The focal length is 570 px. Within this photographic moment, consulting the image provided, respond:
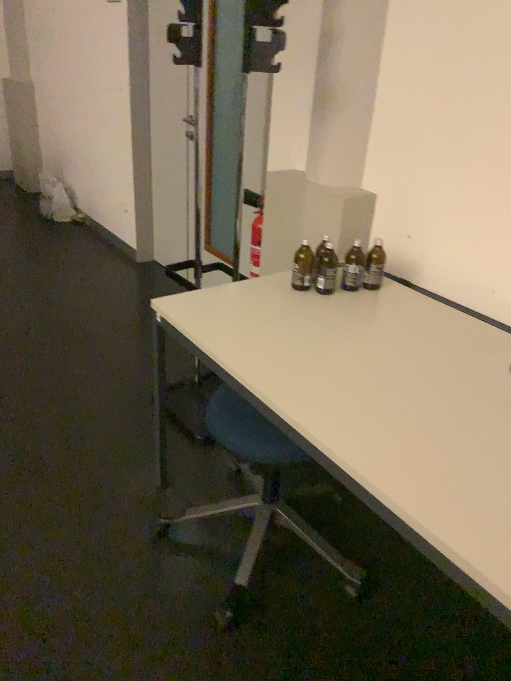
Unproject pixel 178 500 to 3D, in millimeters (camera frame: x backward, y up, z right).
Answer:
(-1943, -574, -262)

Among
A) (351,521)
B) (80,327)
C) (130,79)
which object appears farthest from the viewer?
(130,79)

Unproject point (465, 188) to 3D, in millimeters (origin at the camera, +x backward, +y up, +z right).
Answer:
(-1744, 445, 652)

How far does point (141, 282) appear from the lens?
3666 millimetres

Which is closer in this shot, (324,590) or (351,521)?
(324,590)

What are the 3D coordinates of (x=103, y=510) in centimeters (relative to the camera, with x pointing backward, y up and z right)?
(-189, -59, -50)

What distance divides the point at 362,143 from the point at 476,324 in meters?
0.79

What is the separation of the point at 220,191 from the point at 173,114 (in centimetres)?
63

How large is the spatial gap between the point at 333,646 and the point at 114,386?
147 cm

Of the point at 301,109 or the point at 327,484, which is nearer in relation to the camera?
the point at 327,484

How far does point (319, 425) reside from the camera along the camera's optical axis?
1174 millimetres

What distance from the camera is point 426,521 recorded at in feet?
3.14

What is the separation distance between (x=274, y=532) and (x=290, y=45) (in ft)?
5.91

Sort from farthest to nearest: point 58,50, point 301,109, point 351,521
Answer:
1. point 58,50
2. point 301,109
3. point 351,521

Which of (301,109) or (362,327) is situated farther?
(301,109)

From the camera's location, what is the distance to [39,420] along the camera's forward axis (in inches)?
90.5

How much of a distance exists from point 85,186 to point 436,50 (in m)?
3.25

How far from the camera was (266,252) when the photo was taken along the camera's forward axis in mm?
2428

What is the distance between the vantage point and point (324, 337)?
1526 millimetres

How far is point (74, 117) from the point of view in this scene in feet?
13.8

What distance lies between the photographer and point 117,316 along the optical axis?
10.4 feet

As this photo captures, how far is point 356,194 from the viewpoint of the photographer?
2.04 meters

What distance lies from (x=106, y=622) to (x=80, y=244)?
10.5 ft
